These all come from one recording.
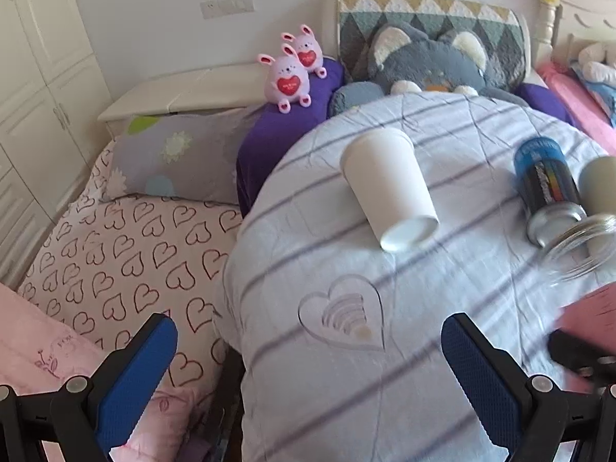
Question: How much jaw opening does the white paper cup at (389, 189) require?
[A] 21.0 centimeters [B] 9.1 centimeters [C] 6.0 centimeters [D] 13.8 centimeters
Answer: C

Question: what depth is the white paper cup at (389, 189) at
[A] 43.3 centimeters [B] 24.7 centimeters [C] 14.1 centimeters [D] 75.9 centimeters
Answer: B

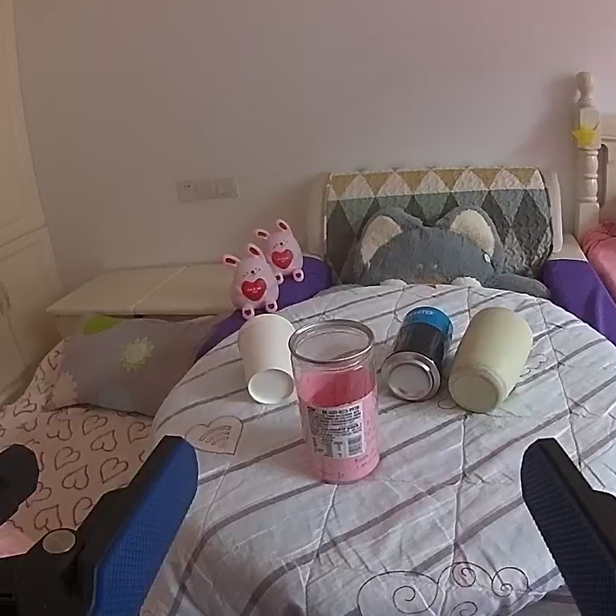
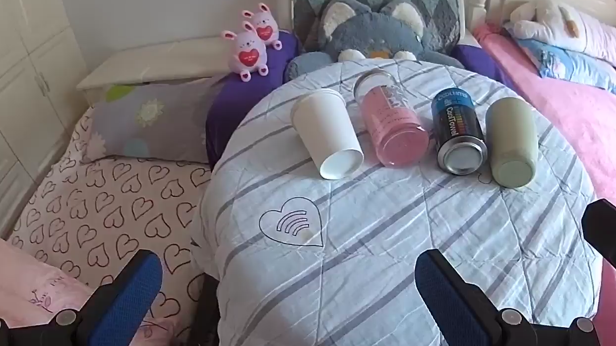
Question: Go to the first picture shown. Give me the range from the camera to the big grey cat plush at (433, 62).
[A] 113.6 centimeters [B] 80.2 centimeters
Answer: B

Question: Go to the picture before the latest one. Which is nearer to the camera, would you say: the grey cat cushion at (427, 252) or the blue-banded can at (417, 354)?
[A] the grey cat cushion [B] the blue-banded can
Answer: B

